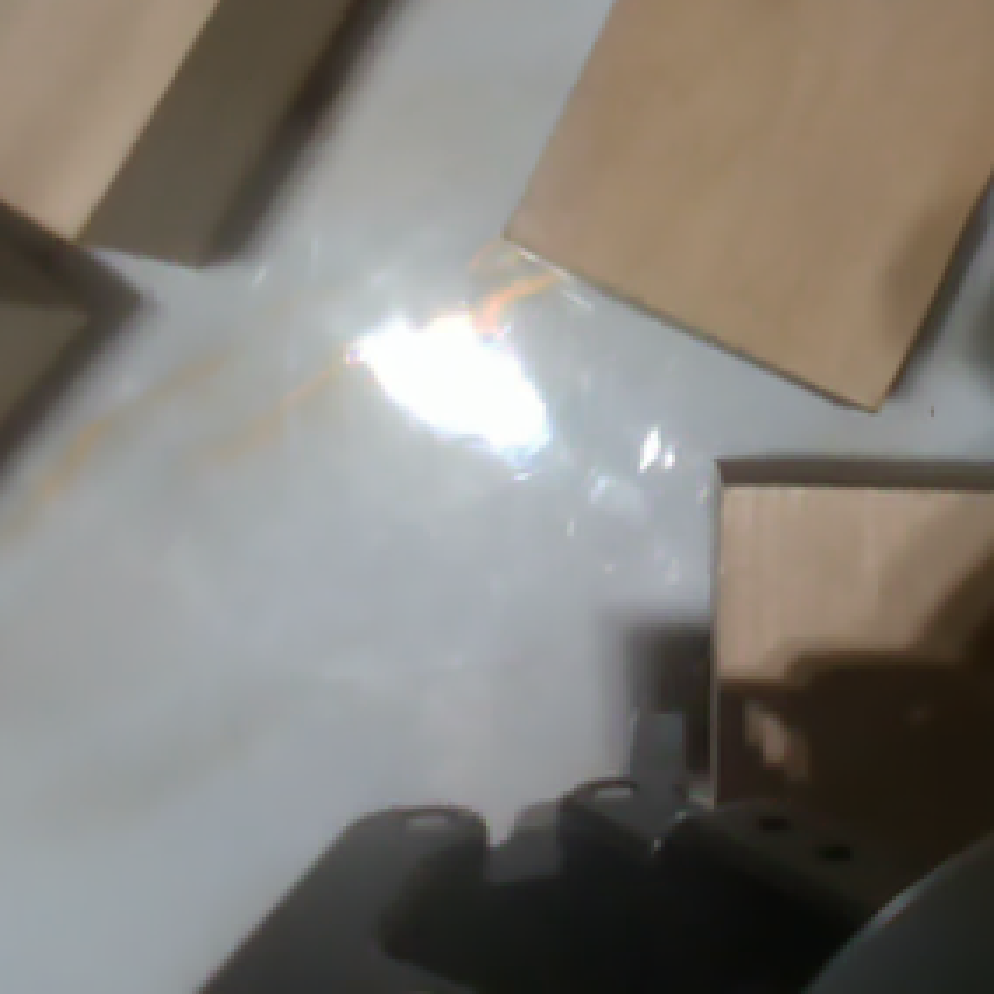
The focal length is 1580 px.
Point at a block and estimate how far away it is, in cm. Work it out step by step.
Location: (789, 120)
Edges: (600, 43), (967, 217)
Span in pixels = √((967 - 600)² + (217 - 43)²) = 406 px
True span ≈ 5.6 cm
Distance from the camera = focal length · true span / span in pixels = 1580 · 5.6 / 406 = 21.8 cm
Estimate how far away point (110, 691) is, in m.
0.28
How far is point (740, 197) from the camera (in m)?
0.22
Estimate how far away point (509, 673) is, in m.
0.28
